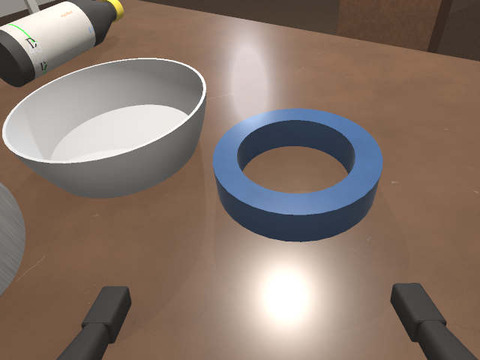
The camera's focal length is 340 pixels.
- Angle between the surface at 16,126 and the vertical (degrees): 10
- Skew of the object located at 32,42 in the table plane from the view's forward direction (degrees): 31
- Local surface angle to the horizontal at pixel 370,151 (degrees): 0
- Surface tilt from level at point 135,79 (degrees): 74
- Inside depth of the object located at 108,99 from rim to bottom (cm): 4
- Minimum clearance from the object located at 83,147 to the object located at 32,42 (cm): 11
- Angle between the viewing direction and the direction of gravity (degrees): 47
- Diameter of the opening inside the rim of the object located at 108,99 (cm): 14
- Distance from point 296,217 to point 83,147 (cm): 19
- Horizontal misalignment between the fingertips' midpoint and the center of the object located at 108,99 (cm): 19
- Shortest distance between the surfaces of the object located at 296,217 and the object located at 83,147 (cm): 2
